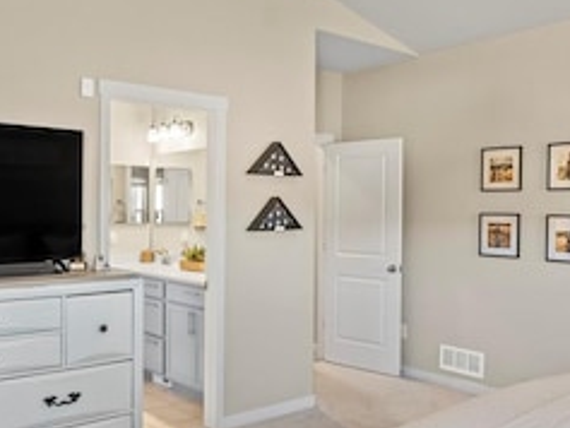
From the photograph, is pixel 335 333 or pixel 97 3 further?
pixel 335 333

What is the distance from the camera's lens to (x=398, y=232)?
518cm

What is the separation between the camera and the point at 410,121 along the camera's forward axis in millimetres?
5240

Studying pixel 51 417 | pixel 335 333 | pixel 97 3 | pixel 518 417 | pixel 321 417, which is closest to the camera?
pixel 518 417

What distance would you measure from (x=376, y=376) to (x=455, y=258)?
1.19m

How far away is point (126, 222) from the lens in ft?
18.4

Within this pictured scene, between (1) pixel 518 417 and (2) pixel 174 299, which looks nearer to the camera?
(1) pixel 518 417

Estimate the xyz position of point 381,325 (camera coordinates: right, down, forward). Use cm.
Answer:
(81, 93, 532)

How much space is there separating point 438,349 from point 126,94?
3.08 m

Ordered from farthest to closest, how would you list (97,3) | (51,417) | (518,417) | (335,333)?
(335,333)
(97,3)
(51,417)
(518,417)

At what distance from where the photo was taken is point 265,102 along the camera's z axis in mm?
4216

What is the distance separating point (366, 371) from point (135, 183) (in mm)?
2587

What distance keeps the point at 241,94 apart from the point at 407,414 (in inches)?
94.8

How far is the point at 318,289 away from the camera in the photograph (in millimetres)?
5859

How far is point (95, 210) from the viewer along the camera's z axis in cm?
343

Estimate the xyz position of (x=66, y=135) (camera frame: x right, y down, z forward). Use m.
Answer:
(-1.10, -0.40, 3.22)

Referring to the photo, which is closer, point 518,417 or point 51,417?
point 518,417

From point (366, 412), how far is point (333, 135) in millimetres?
2542

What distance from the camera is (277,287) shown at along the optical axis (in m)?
4.28

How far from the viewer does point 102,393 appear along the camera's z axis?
2881 millimetres

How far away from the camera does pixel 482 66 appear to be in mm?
4736

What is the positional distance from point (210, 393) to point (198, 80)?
193 centimetres

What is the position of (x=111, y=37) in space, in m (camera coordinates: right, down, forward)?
(-0.95, -0.98, 3.51)
